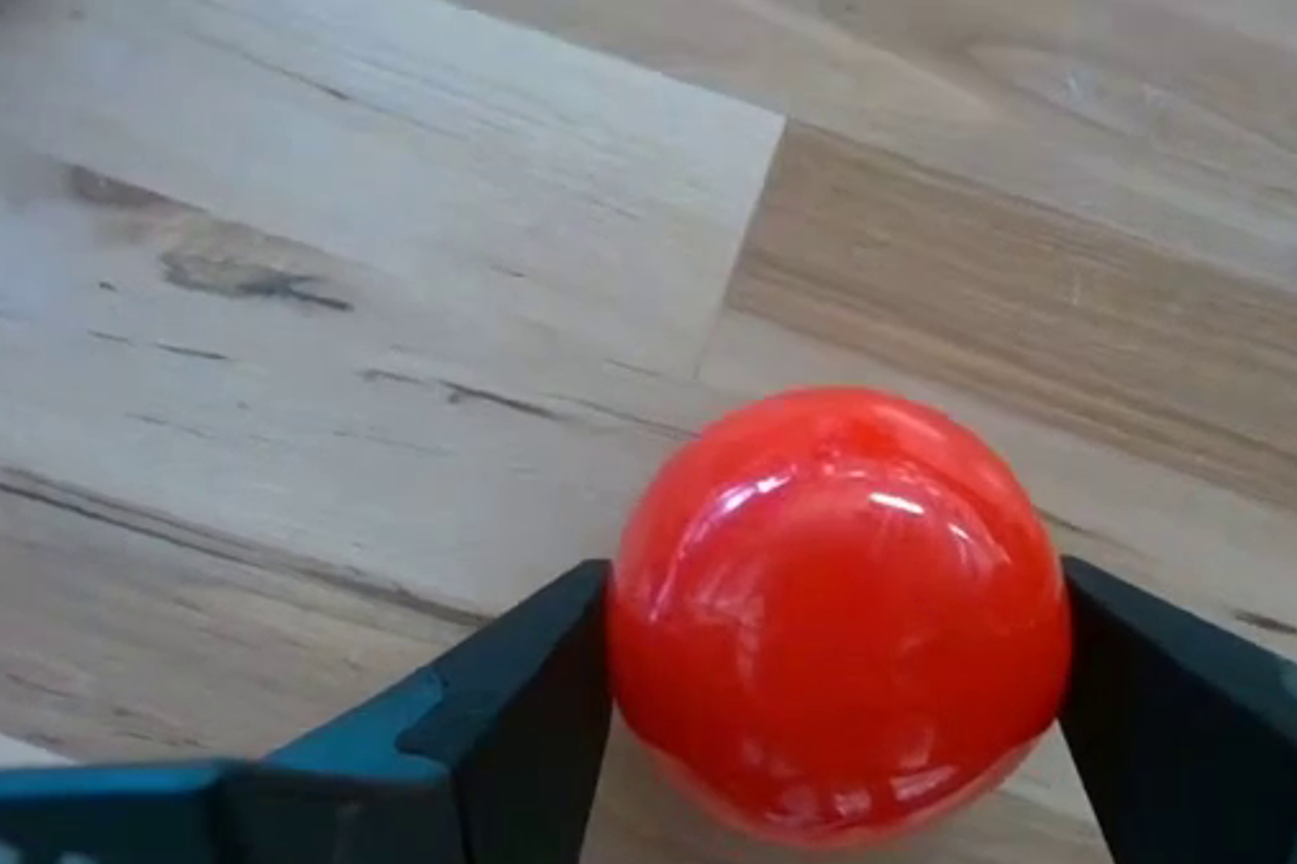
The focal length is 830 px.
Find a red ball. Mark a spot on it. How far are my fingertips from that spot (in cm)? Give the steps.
Where the fingertips would meet: pixel (837, 597), depth ~ 10.9 cm
Red ball: pixel (836, 614), depth ~ 8.2 cm
Ahead = object depth - fingertip depth = 8.2 - 10.9 = -2.7 cm
Right of the fingertips ~ -0.3 cm
Down from the fingertips ~ -0.3 cm
Straight-line distance = sqrt(ahead**2 + right**2 + down**2) = sqrt((-2.7)**2 + (-0.3)**2 + (-0.3)**2) = 2.7 cm
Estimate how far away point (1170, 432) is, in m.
0.13
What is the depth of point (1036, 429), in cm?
12.9
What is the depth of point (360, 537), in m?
0.13
